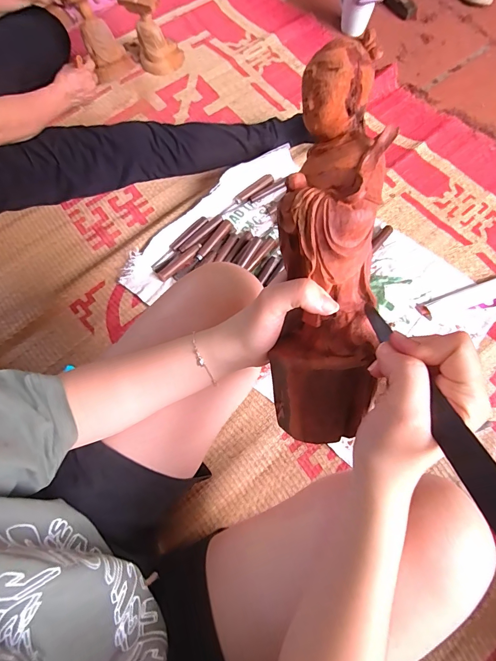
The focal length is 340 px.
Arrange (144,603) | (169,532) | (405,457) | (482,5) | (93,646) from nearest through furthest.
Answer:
(405,457), (93,646), (144,603), (169,532), (482,5)

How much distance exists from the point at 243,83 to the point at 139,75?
0.925 ft

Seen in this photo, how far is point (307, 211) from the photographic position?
0.218 metres

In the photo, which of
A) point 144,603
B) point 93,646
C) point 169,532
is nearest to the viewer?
point 93,646

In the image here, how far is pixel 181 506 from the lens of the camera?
1.899 ft

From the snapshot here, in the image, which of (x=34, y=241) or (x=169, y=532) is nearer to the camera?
(x=169, y=532)

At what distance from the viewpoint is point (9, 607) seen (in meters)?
0.223

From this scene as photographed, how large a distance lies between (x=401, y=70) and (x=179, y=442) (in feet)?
3.567

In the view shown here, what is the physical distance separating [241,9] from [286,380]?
1287mm

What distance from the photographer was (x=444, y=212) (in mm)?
801

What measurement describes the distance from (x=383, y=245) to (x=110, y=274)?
60.0 centimetres

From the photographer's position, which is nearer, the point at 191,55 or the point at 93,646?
the point at 93,646

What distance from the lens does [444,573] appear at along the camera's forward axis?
0.253 meters

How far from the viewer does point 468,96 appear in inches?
36.30

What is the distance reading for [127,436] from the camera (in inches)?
14.05

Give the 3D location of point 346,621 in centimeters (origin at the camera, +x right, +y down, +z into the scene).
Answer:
(6.3, 18.6, 21.5)

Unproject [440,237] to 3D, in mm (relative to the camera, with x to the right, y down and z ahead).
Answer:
(432, -206, 782)

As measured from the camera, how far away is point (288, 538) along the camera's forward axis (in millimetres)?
310

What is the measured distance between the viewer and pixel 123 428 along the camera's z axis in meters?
0.343

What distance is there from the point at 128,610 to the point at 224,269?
329 millimetres

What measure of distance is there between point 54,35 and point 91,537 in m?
1.180

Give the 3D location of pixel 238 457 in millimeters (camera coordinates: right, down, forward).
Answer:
(-18, 233, 618)

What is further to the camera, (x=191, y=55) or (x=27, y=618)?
(x=191, y=55)
